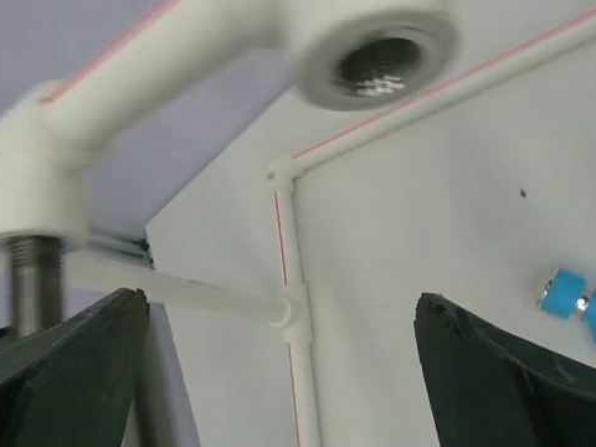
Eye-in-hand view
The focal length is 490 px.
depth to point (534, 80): 0.466m
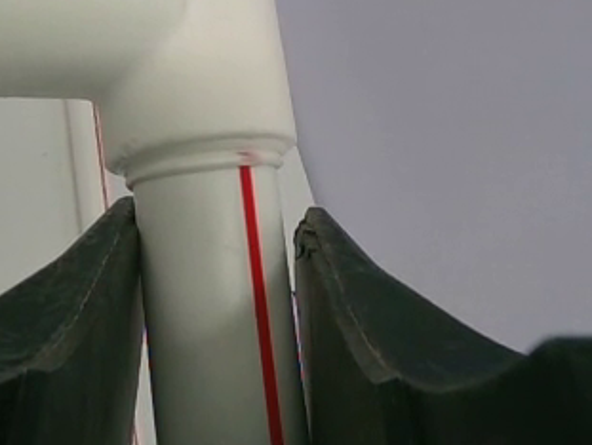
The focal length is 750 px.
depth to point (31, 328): 0.085m
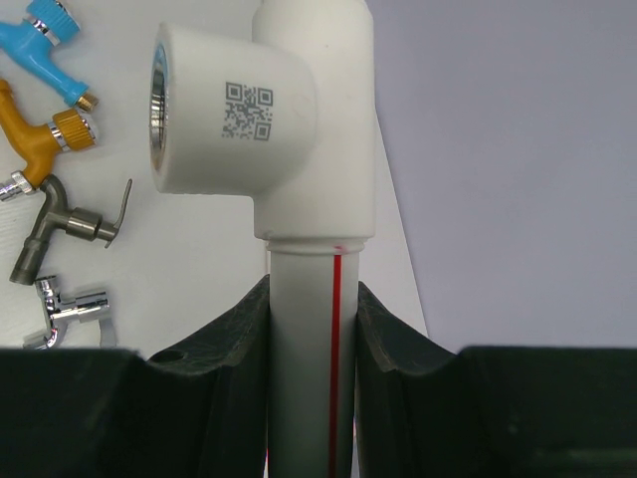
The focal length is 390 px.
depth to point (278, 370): 0.109m
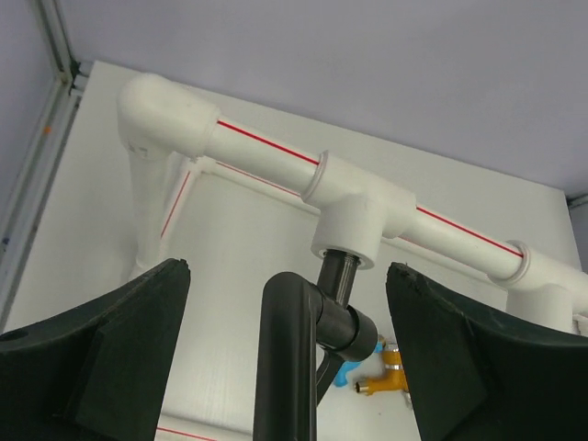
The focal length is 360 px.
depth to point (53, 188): 0.522m
